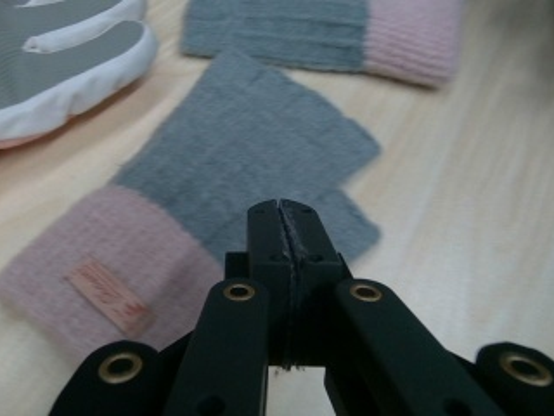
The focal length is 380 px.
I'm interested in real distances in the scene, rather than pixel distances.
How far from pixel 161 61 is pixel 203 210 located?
0.095 meters

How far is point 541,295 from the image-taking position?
169 millimetres

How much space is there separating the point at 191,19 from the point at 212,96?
54 millimetres

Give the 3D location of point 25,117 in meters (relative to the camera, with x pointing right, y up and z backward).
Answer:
(-0.097, 0.035, -0.137)

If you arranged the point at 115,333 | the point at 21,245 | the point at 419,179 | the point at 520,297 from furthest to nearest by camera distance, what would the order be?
the point at 419,179 > the point at 520,297 > the point at 21,245 > the point at 115,333

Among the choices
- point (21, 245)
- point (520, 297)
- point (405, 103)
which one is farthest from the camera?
point (405, 103)

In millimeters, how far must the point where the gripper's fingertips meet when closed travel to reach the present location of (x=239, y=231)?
33

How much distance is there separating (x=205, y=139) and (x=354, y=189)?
7.2 centimetres

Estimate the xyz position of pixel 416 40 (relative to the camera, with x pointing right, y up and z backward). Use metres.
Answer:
(0.073, 0.088, -0.204)

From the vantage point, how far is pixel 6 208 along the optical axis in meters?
0.140

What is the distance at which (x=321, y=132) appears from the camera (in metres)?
0.180

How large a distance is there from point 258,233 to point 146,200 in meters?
0.071

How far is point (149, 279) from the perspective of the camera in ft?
0.422

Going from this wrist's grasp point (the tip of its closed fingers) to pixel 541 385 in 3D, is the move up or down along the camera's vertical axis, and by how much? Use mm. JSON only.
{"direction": "down", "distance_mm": 18}

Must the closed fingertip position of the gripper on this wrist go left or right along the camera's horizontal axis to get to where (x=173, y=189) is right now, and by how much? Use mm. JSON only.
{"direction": "left", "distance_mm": 42}

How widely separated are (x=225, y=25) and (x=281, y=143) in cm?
8.2

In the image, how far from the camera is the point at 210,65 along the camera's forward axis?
193 millimetres

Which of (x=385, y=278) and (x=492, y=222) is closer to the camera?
(x=385, y=278)

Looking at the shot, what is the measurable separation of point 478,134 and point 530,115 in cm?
4.1

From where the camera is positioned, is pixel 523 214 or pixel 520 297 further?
pixel 523 214

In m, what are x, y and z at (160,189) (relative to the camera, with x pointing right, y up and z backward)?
(-0.047, 0.007, -0.148)

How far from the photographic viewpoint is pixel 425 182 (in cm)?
18.6

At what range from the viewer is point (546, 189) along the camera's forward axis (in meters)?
0.199

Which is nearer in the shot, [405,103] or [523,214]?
[523,214]

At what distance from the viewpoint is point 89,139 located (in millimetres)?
162

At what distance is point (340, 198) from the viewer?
0.548ft

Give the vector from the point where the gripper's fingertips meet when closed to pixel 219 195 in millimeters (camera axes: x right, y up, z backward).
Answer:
(-24, 13, -37)
